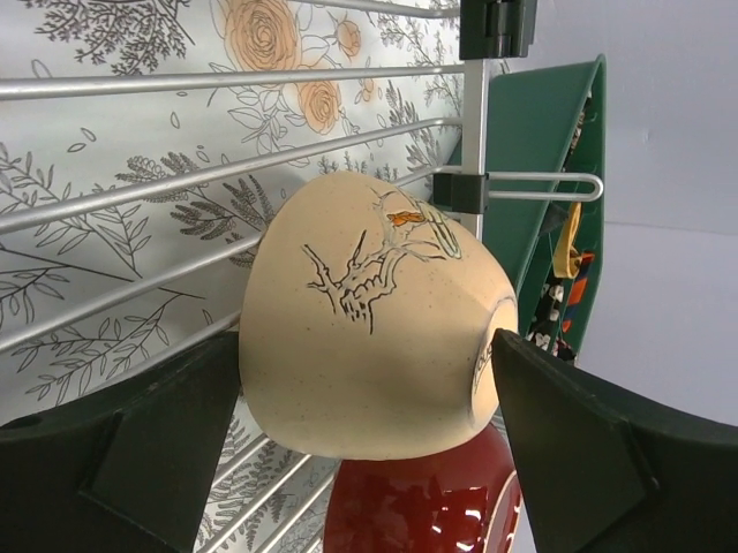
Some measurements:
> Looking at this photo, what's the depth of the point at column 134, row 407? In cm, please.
Depth: 8.3 centimeters.
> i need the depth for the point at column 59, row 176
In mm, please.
Estimated at 131 millimeters.
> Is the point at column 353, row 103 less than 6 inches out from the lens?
no
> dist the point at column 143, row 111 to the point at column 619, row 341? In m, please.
They're about 0.595 meters apart.
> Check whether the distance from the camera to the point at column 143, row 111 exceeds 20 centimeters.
no
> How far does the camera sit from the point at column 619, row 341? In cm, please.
Maybe 57.4 centimeters.
